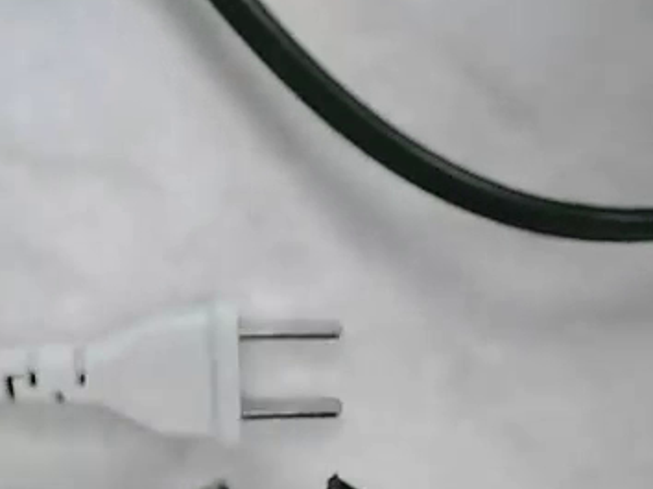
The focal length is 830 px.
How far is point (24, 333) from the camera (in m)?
0.144
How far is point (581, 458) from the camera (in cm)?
14.1
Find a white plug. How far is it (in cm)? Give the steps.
Pixel: (166, 373)
Opposite edges: (158, 428), (175, 311)
Size in pixels = √((175 − 158)² + (428 − 311)²) = 118 px
True size ≈ 2.1 cm
Depth = focal length × true size / size in pixels = 830 × 2.1 / 118 = 14.8 cm
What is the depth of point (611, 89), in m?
0.127
